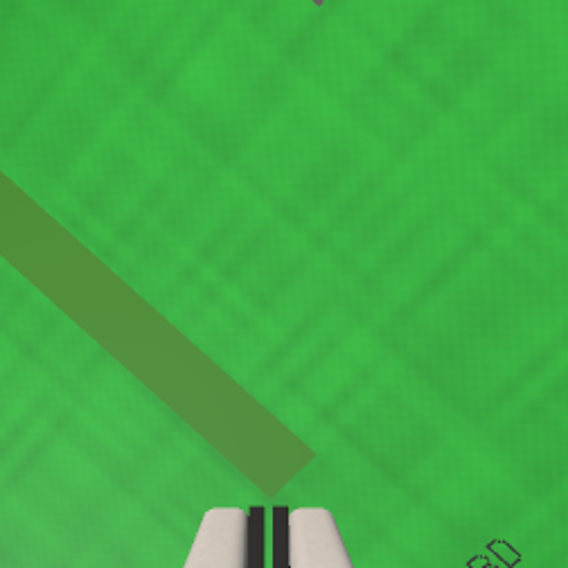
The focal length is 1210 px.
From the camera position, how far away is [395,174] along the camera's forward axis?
21.4 centimetres

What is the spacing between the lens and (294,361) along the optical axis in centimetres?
23.2

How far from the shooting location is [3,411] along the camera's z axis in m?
0.254

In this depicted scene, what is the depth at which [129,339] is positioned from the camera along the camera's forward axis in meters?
0.240

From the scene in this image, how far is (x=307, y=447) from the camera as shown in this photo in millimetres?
237

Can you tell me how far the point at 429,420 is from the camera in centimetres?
22.8
